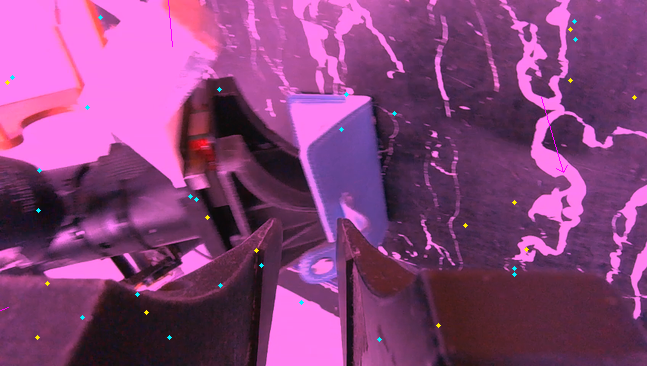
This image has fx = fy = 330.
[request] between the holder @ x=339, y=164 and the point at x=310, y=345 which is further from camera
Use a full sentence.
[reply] Depth comparison of the holder @ x=339, y=164 and the point at x=310, y=345: the farther is the point at x=310, y=345.
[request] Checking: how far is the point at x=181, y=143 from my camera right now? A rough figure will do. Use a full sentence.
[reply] The distance from the camera to the point at x=181, y=143 is 15 centimeters.
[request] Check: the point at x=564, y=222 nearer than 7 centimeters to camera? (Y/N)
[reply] N
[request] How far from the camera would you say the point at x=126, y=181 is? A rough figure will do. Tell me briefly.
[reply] The point at x=126, y=181 is at a depth of 17 centimeters.
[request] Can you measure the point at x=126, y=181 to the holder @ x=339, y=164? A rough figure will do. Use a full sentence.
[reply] Measured in 3D, the distance from the point at x=126, y=181 to the holder @ x=339, y=164 is 12 centimeters.
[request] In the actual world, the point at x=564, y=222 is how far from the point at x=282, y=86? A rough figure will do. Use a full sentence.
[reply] The distance of the point at x=564, y=222 from the point at x=282, y=86 is about 22 centimeters.
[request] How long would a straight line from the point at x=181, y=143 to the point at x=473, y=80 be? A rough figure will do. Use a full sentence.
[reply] The point at x=181, y=143 and the point at x=473, y=80 sit about 15 centimeters from each other.
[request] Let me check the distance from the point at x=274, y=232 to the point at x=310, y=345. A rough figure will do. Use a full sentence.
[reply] As the crow flies, the point at x=274, y=232 to the point at x=310, y=345 is 43 centimeters.
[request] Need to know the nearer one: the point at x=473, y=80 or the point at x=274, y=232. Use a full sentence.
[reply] Out of the point at x=473, y=80 and the point at x=274, y=232, closest to the camera is the point at x=274, y=232.
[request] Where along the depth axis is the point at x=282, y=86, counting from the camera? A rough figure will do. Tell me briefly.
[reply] The point at x=282, y=86 is at a depth of 27 centimeters.
